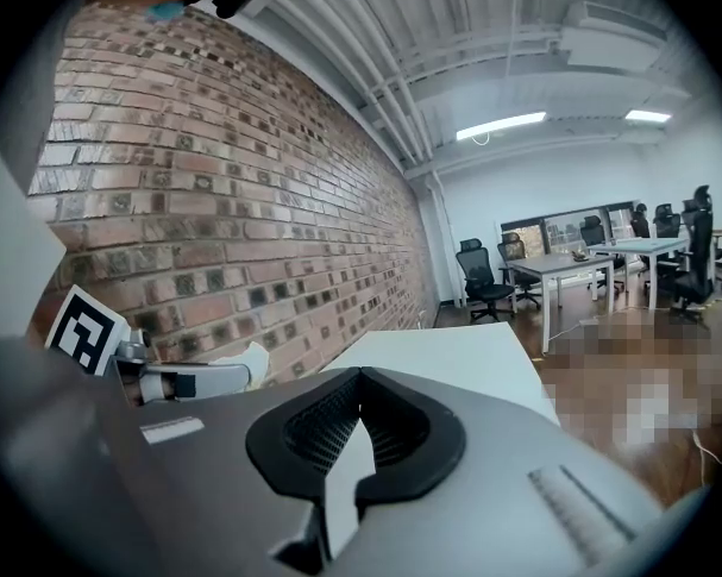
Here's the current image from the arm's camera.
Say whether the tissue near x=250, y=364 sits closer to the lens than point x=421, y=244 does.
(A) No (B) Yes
B

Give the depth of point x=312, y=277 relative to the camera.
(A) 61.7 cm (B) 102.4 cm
A

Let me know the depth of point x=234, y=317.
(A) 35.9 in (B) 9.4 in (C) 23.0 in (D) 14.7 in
D

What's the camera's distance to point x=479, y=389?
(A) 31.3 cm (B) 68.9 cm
A

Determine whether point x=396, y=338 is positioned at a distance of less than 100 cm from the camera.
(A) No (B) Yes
B

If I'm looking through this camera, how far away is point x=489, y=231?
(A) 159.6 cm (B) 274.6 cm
B

